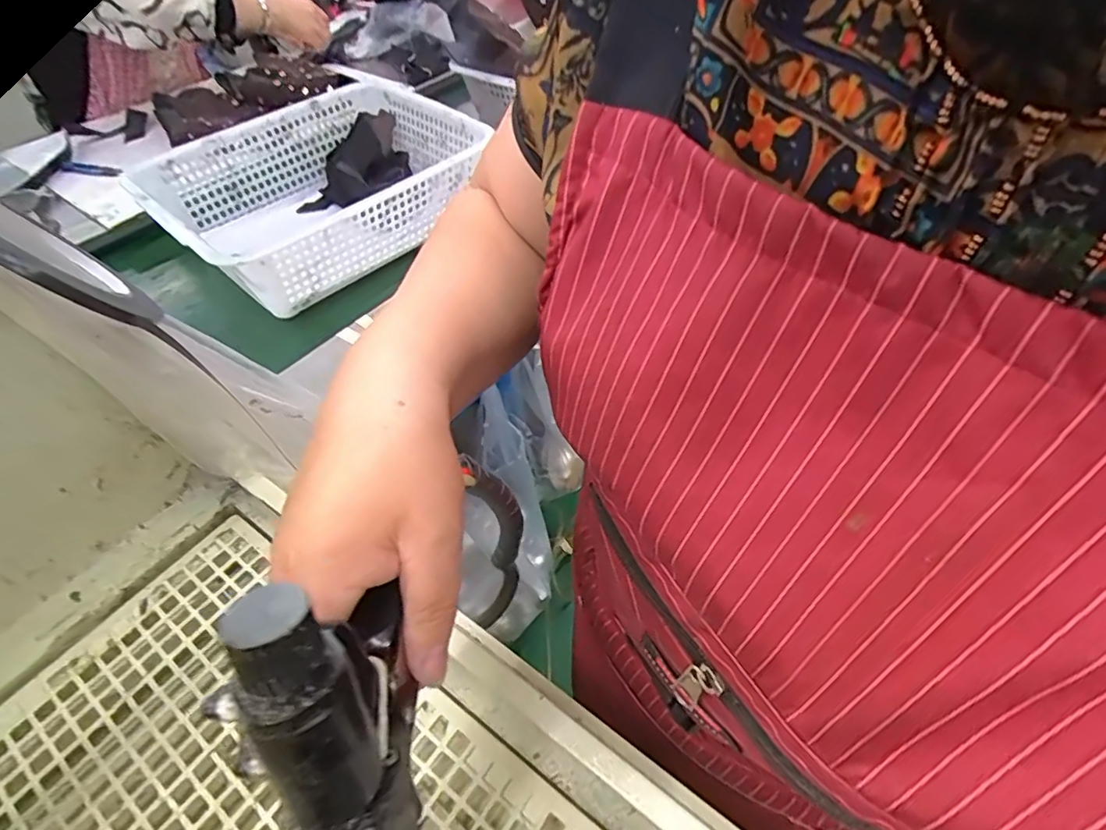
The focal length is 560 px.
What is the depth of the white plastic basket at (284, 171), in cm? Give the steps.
Endpoints: (203, 260), (479, 121)
Actual size ~ 42.2 cm
Apparent size = sqrt((479 - 203)**2 + (260 - 121)**2) = 309 px
Distance from the camera = focal length * actual size / apparent size = 560 * 42.2 / 309 = 76.5 cm
